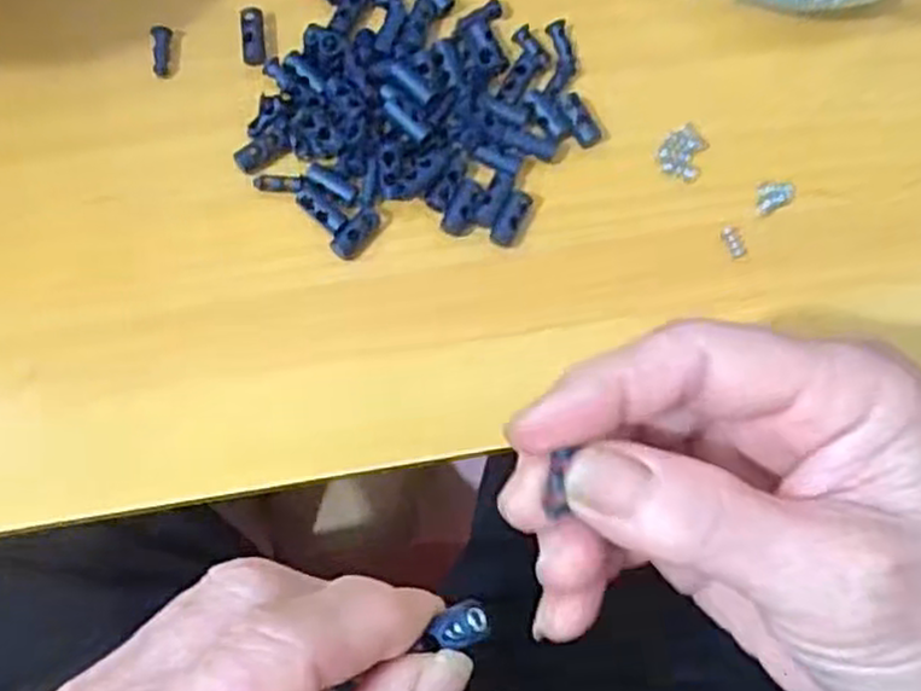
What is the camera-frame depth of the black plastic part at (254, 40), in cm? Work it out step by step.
Edge pixels: (250, 7), (255, 66)
Actual span across the view ≈ 2.1 cm
Apparent span = √((255 - 250)² + (66 - 7)²) = 59 px
Focal length ≈ 870 px
Depth = focal length · actual span / apparent span = 870 · 2.1 / 59 = 31.0 cm
